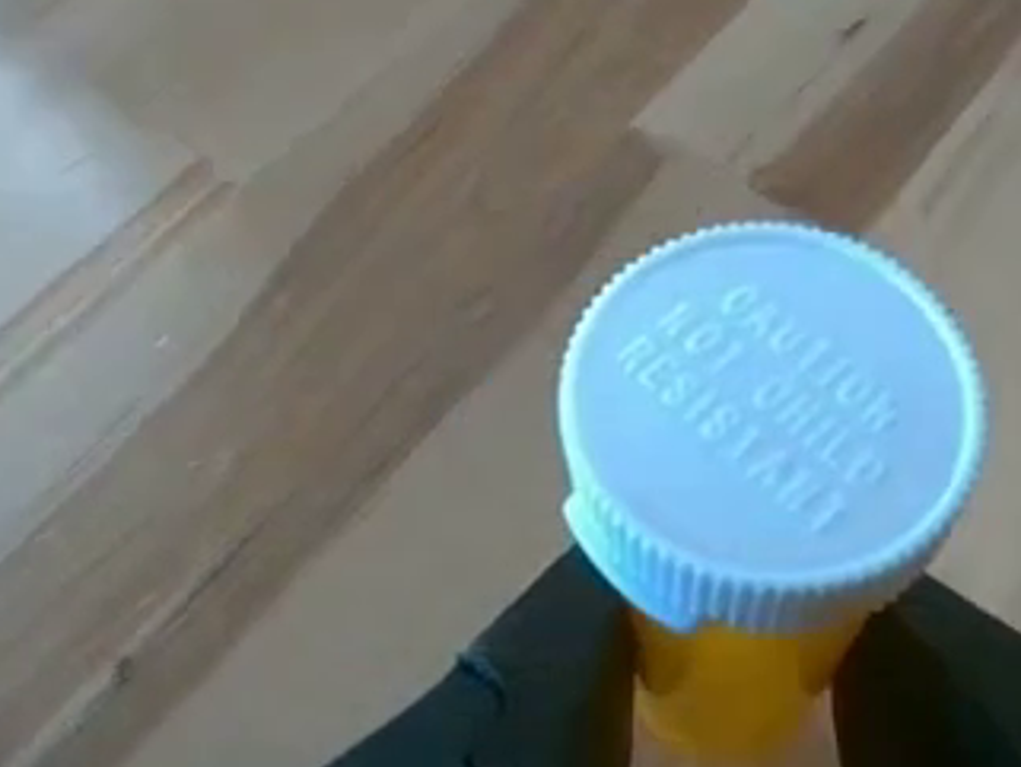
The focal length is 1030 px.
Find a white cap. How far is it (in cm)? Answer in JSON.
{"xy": [771, 431], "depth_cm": 6.3}
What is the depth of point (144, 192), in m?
0.17
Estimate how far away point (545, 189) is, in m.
0.17
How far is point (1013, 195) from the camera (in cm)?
16.7
